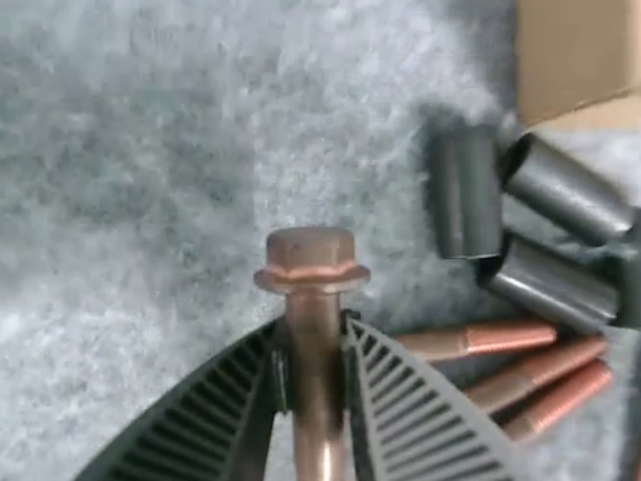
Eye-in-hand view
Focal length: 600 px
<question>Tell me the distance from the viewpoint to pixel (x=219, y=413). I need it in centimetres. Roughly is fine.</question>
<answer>10 cm</answer>
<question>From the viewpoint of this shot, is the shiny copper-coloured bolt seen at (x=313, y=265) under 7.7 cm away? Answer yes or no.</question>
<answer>no</answer>
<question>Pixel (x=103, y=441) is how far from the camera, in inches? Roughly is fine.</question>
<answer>6 in</answer>
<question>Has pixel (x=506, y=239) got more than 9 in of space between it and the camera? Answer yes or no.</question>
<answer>no</answer>
